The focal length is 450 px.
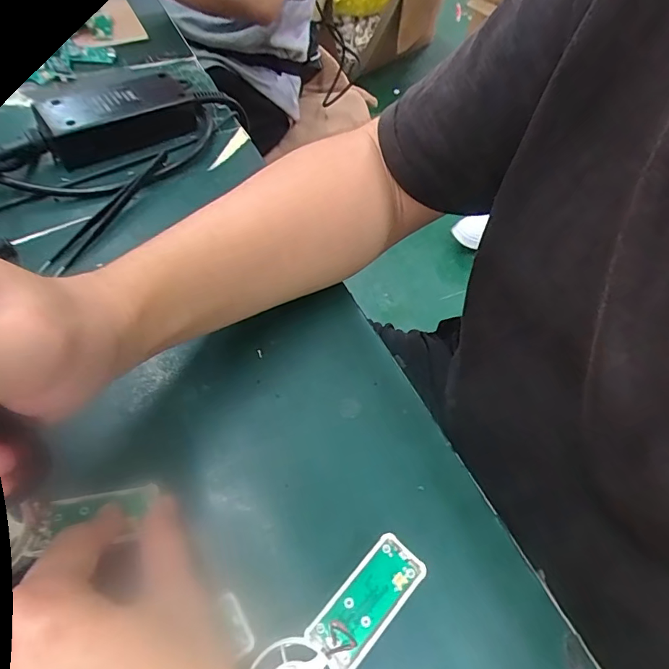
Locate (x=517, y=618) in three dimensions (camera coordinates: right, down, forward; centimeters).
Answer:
(8.7, 13.4, 21.3)

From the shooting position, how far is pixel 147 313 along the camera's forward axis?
0.20m

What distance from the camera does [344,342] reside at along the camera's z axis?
295 mm

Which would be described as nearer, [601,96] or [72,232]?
[601,96]

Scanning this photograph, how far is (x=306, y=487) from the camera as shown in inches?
9.51

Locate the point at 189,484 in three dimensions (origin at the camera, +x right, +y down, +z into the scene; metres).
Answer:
(-0.076, 0.079, 0.236)

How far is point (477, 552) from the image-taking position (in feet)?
0.74

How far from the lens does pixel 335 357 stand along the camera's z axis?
28.9 centimetres

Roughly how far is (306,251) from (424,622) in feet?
0.65

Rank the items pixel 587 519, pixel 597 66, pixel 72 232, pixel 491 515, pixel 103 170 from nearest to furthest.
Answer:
pixel 597 66, pixel 491 515, pixel 587 519, pixel 72 232, pixel 103 170

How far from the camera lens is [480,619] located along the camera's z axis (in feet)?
0.69

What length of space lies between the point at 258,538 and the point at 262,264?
141 mm

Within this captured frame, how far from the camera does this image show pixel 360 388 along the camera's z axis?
27.6cm

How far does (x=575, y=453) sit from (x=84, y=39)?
58.8 centimetres

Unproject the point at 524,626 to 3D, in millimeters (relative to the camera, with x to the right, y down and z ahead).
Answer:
(89, 137, 211)

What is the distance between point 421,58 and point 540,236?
7.197 ft

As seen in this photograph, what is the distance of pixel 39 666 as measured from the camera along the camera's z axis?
0.12 metres

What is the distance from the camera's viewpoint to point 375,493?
241 millimetres

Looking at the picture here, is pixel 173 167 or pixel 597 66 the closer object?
pixel 597 66

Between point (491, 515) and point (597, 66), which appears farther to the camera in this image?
point (491, 515)

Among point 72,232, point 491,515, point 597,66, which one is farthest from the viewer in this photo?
point 72,232

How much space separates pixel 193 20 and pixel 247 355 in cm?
58.0

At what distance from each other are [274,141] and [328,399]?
63.7cm
